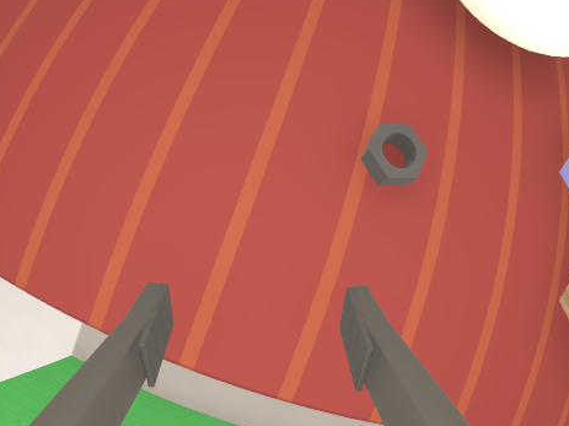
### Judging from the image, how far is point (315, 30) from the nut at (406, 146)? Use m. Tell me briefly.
The 3D distance between point (315, 30) and the nut at (406, 146) comes to 0.080m.

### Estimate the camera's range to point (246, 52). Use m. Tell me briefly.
The range from the camera to point (246, 52) is 0.173m.

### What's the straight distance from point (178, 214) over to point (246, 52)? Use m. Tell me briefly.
Going straight from point (178, 214) to point (246, 52) covers 0.090m.

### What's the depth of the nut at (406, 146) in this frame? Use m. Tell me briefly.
From where the picture was taken, the nut at (406, 146) is about 0.164m away.

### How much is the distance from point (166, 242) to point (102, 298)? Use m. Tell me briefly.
Measured in 3D, the distance from point (166, 242) to point (102, 298) is 0.040m.

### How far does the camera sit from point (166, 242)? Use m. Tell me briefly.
Point (166, 242) is at a depth of 0.152m.

